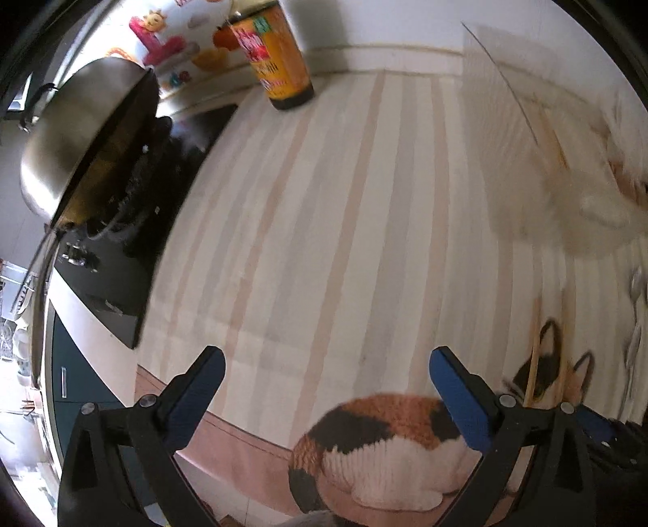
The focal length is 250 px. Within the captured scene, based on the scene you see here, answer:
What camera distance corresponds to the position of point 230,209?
251mm

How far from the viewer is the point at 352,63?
268 mm

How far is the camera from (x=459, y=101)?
0.23 metres

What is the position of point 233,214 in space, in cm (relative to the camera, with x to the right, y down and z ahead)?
(-10.0, -6.5, 24.8)

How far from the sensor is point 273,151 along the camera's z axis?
0.859 feet

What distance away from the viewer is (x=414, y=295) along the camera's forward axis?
0.18m

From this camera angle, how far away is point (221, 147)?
0.29 m

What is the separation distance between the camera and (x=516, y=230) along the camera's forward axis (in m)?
0.17

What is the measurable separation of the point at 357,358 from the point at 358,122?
250 mm

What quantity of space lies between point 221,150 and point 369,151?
0.20 m

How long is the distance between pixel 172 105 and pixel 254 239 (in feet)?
1.54

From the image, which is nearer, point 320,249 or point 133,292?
point 320,249

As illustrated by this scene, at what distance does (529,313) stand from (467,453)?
12.6 centimetres

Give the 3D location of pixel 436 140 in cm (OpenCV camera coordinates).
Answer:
(11.7, -14.3, 21.7)

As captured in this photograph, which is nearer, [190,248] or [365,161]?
[365,161]

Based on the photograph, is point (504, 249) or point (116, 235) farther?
point (116, 235)

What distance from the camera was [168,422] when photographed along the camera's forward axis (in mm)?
55

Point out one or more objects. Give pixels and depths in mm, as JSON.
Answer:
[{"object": "black stove", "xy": [133, 251], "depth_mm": 281}, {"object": "striped cloth", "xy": [324, 211], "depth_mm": 222}]
